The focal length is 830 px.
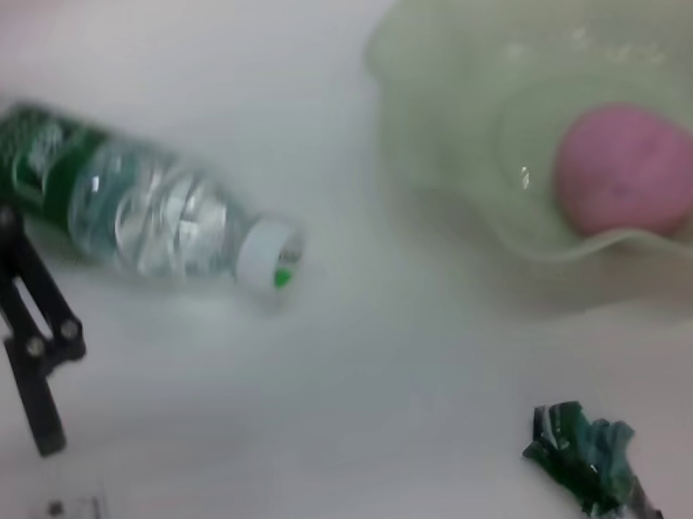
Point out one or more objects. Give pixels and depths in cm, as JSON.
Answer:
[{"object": "bottle", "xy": [136, 199], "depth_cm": 36.0}]

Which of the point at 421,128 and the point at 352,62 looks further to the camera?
the point at 352,62

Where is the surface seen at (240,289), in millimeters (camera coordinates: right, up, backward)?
(-50, -14, -390)

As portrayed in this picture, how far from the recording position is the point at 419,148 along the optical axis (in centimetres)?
37.8

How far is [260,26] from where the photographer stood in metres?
0.493

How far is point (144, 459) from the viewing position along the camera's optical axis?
1.136 feet

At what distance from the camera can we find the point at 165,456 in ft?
1.137

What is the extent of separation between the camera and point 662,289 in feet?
1.232

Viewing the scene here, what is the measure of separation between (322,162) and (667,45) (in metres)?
0.190

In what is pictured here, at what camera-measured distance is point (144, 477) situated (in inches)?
13.46

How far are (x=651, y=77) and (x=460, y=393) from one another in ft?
0.680

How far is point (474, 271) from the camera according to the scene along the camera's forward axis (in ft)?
1.270

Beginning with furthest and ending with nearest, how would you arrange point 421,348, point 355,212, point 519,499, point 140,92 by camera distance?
point 140,92 → point 355,212 → point 421,348 → point 519,499

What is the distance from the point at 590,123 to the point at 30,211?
25.4 cm

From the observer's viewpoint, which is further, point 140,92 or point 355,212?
point 140,92

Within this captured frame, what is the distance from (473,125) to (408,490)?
7.62 inches

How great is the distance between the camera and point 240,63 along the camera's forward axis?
477mm

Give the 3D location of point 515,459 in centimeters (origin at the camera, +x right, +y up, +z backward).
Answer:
(6.8, -8.1, -33.7)
